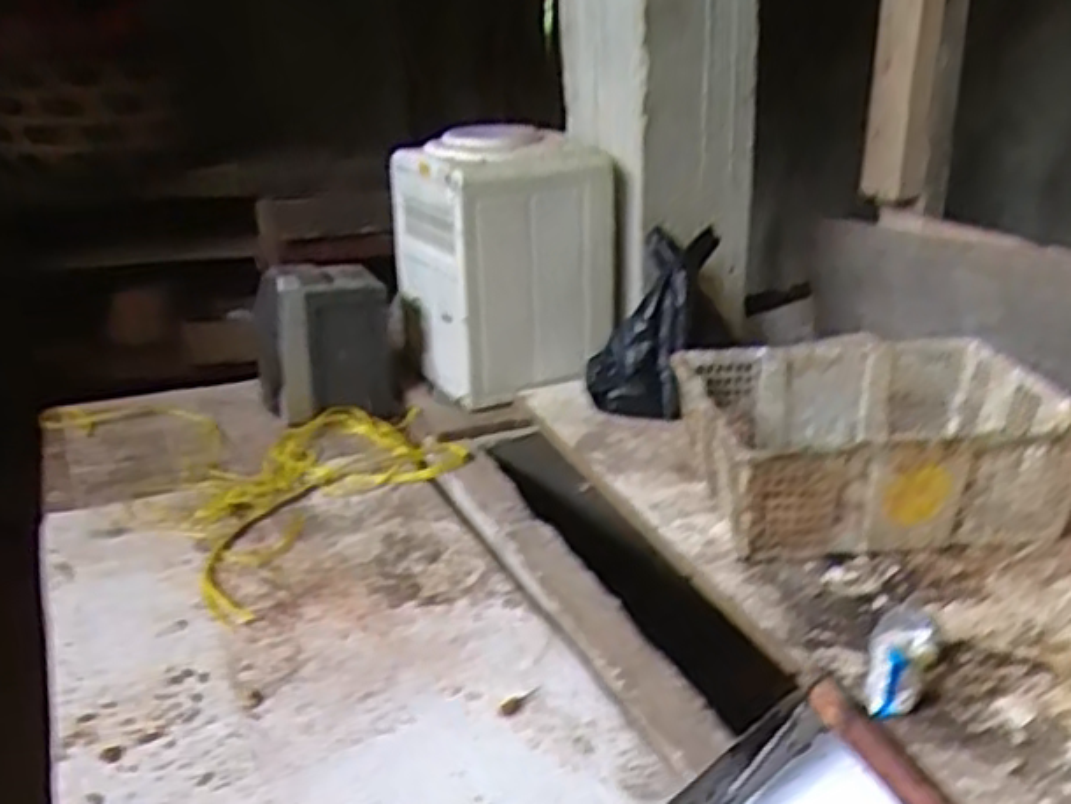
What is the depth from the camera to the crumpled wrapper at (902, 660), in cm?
101.2
